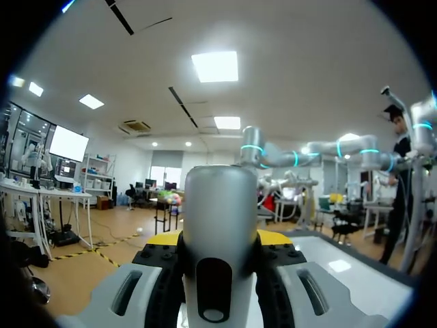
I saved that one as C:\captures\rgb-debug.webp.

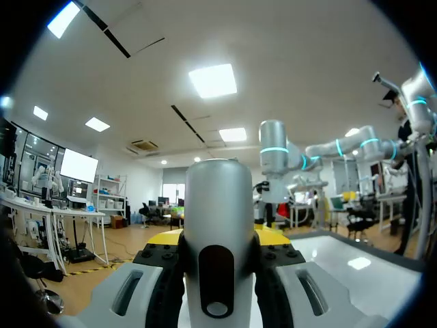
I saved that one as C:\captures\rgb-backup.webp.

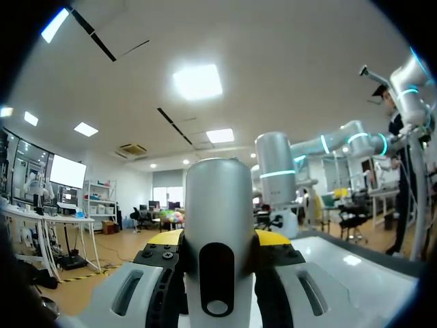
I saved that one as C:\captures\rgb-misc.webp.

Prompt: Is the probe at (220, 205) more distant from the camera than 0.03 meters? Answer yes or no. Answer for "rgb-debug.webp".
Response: yes

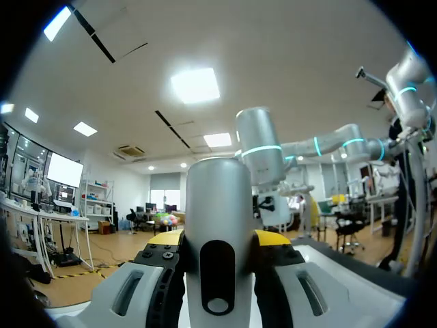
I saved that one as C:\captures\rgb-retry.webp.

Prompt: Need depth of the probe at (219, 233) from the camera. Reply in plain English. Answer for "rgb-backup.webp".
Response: 0.08 meters from the camera.

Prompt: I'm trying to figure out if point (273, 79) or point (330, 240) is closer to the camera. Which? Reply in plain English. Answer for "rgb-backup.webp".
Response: It looks like point (330, 240) is nearer.

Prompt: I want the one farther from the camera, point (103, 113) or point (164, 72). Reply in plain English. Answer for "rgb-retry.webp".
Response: Point (103, 113), I'd say.

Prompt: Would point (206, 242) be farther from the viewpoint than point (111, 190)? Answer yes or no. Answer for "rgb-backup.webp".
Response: no

